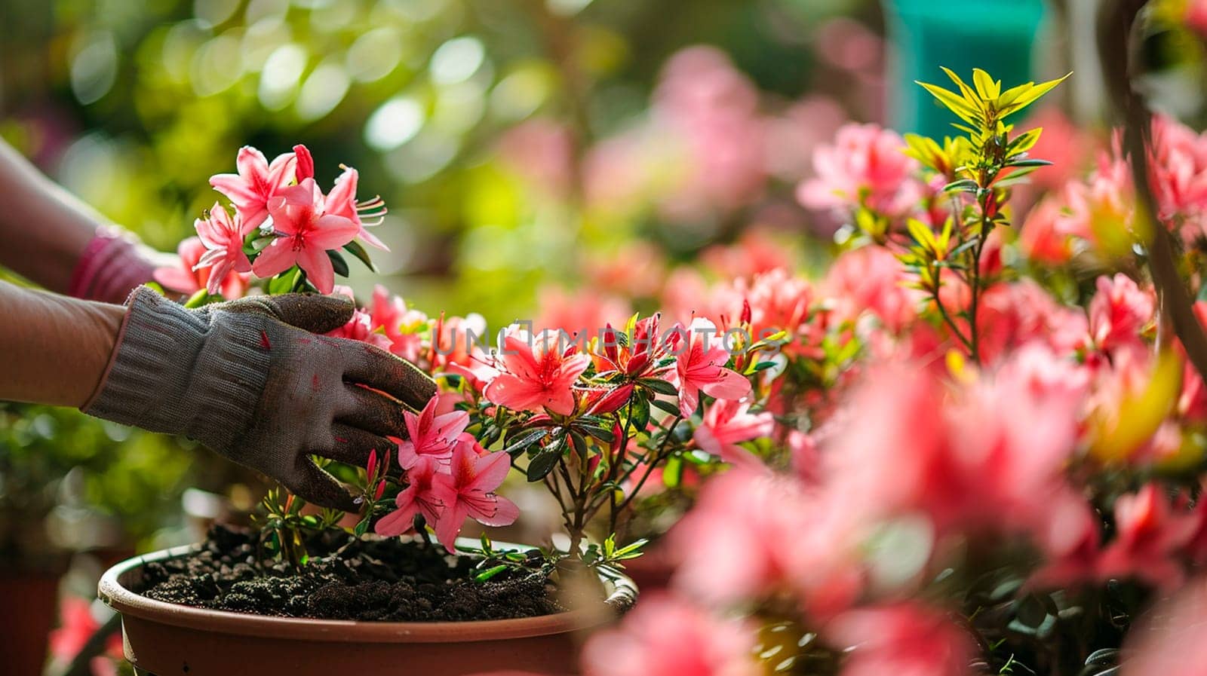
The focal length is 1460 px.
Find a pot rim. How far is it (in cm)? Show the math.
Pixel: (344, 625)
Edge pixels: (98, 593), (623, 611)
Size in pixels = √((623 - 98)² + (611 - 593)²) = 525 px
Physical size ≈ 28.5 cm
Depth = focal length · physical size / size in pixels = 1460 · 28.5 / 525 = 79.3 cm
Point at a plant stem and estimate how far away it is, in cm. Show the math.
Pixel: (977, 288)
Edge pixels: (973, 362), (990, 193)
Size in pixels = √((990 - 973)² + (362 - 193)²) = 170 px
Physical size ≈ 10.9 cm
Depth = focal length · physical size / size in pixels = 1460 · 10.9 / 170 = 93.6 cm
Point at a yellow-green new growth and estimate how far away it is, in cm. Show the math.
Pixel: (987, 99)
Edge pixels: (917, 84), (1071, 74)
Size in pixels = √((1071 - 917)² + (84 - 74)²) = 154 px
Physical size ≈ 9.3 cm
Depth = focal length · physical size / size in pixels = 1460 · 9.3 / 154 = 88.2 cm
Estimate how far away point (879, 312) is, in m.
1.10
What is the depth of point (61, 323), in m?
0.85
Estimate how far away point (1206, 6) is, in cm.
100.0
